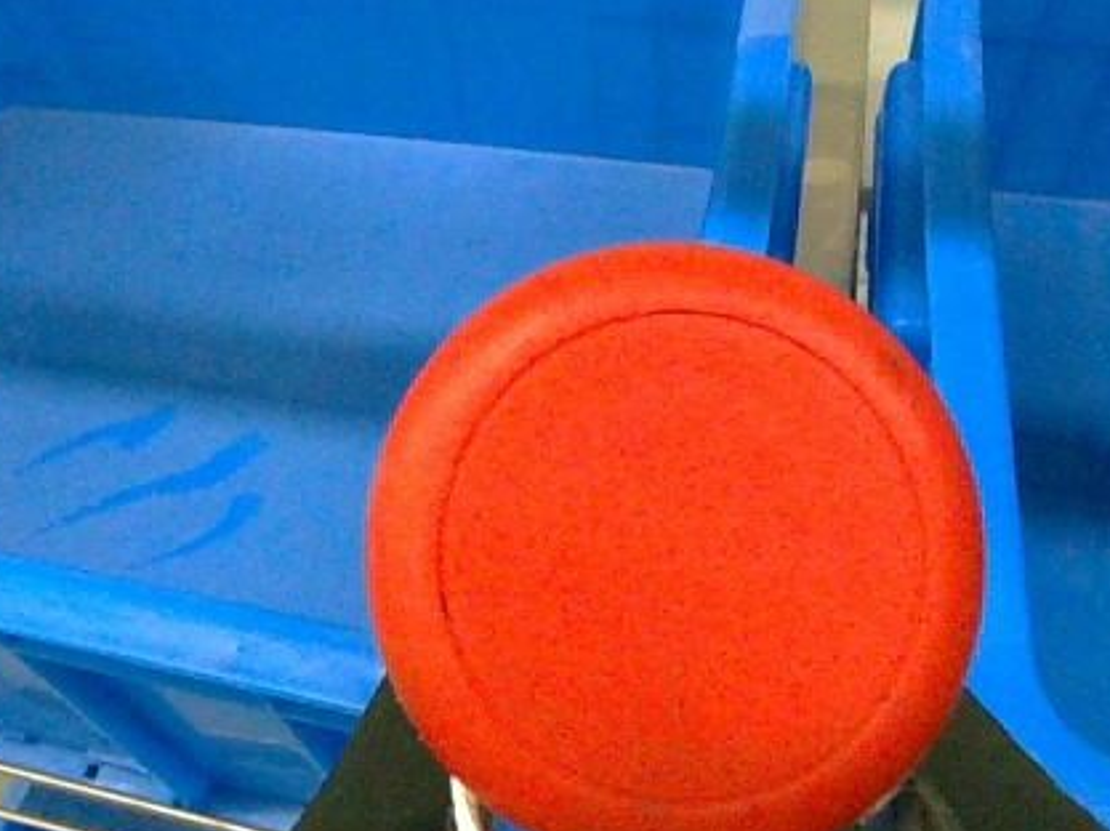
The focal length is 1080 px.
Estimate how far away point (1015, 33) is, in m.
0.402
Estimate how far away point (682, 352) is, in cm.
6.1
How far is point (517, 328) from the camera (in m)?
0.061
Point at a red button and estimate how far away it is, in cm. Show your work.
Pixel: (677, 512)
Opposite edges: (371, 557), (980, 557)
Span in pixels = 980 - 371 = 609 px
True span ~ 3.4 cm
Distance = focal length * true span / span in pixels = 1080 * 3.4 / 609 = 6.0 cm
